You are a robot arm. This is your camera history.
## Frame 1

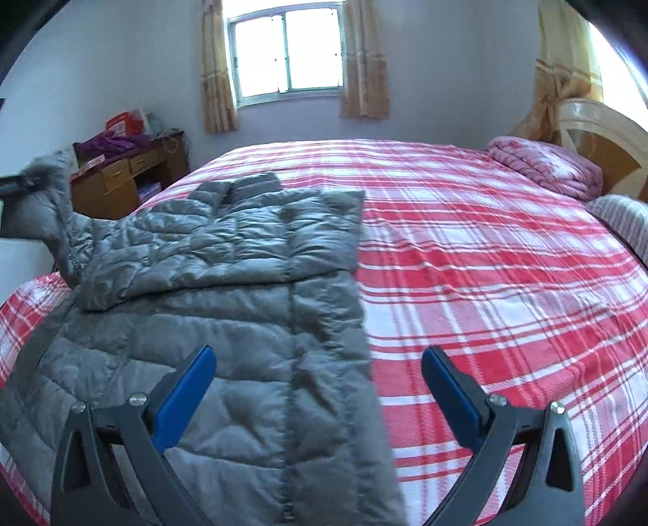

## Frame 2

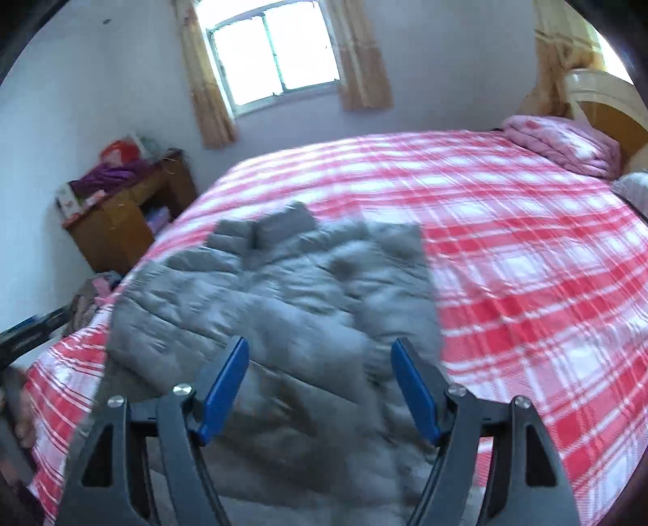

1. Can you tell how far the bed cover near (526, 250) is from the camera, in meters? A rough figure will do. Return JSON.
{"estimate_m": 0.28}
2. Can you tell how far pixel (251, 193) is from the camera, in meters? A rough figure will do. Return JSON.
{"estimate_m": 0.68}
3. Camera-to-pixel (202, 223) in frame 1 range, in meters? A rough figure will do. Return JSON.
{"estimate_m": 0.40}
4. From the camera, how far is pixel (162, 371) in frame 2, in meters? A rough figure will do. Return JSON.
{"estimate_m": 0.23}
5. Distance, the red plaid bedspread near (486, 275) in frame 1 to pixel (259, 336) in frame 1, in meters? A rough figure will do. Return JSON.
{"estimate_m": 0.27}
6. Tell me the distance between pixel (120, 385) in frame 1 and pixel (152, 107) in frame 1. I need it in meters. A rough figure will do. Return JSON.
{"estimate_m": 2.84}
